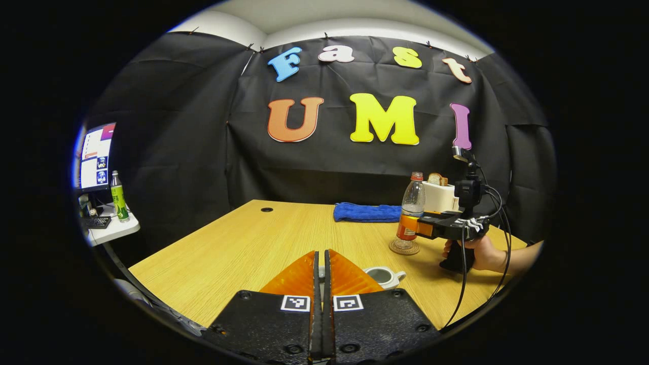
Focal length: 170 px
(1) How far from the white glazed teapot at (x=384, y=276) is the wood-grain bench at (x=243, y=243) (meters)?
Solution: 0.343 m.
(2) how far the surface at (x=277, y=132) from the surface at (x=437, y=281)
I need it in meters.
Solution: 0.906 m.
(3) How far back from the lens is the white glazed teapot at (x=384, y=276) (meters)?
Solution: 0.202 m.
(4) I'm trying to figure out if the wood-grain bench at (x=243, y=243) or the surface at (x=406, y=92) is closer to the camera. Which?
Solution: The wood-grain bench at (x=243, y=243).
(5) Estimate how far from the lens the surface at (x=289, y=103) is. I need it in meters.
Solution: 0.765 m.
(6) Give me the direct distance from the surface at (x=281, y=226) to the surface at (x=262, y=153). I need it in meters.
Solution: 0.481 m.
(7) What distance separates the surface at (x=253, y=97) from the camera (meters)?
Solution: 0.756 m.
